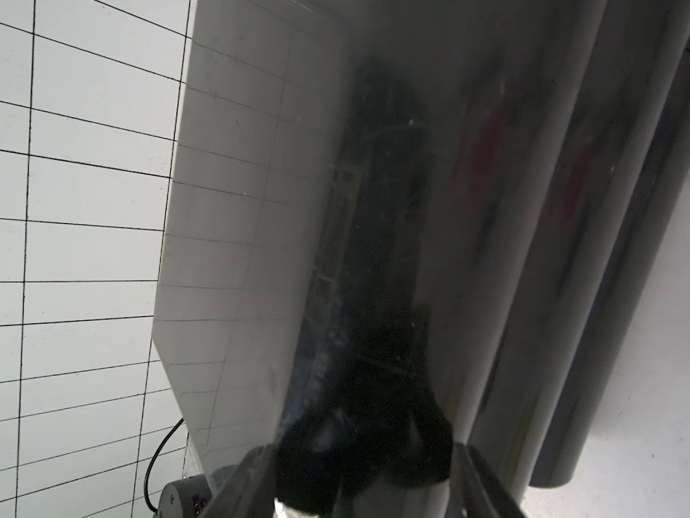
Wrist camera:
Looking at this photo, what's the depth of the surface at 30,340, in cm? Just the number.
55.8
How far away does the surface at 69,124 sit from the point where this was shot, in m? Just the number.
0.514
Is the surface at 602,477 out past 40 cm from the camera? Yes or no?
No.
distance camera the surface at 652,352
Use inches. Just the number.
6.9
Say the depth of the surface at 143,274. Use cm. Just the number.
62.1
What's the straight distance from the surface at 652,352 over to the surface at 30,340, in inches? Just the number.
28.1
